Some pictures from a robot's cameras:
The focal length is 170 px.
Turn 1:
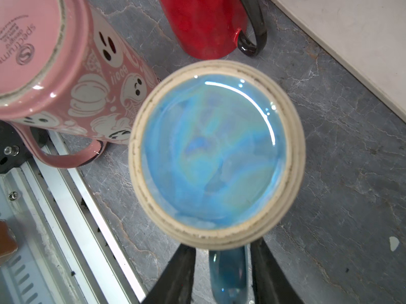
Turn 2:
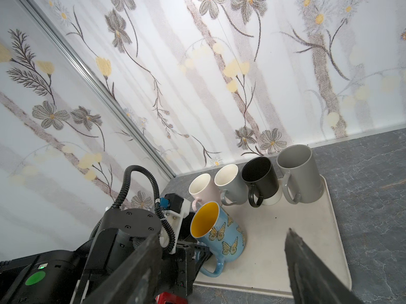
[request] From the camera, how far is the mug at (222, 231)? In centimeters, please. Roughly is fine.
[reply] 37 centimeters
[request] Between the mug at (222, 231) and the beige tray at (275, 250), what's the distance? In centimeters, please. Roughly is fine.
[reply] 13 centimeters
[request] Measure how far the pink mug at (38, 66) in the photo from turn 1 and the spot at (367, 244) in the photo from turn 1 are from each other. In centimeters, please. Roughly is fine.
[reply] 28 centimeters
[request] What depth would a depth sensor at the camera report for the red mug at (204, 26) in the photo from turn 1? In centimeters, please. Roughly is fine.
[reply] 16 centimeters
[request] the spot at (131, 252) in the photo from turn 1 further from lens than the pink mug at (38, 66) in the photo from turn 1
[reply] Yes
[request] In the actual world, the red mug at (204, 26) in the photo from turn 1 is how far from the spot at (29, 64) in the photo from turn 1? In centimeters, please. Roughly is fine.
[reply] 13 centimeters
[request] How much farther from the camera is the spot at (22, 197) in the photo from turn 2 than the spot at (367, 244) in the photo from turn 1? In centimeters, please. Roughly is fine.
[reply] 44 centimeters
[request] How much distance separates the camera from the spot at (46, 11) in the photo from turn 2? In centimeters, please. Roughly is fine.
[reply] 73 centimeters
